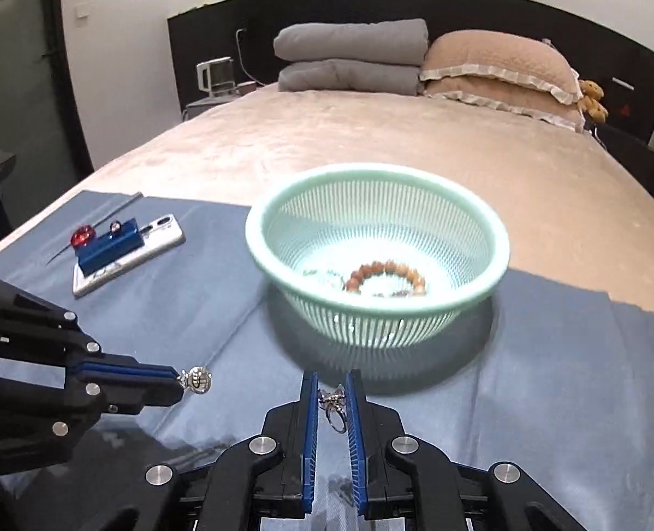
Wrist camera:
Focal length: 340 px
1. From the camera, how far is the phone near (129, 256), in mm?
About 350 mm.
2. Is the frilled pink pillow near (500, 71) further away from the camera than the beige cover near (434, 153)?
yes
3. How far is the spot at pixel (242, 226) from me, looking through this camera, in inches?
The depth is 15.3 in.
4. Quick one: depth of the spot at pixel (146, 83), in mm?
About 1650 mm from the camera.
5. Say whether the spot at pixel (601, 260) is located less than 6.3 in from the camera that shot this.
no
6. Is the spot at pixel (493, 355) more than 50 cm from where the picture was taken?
no
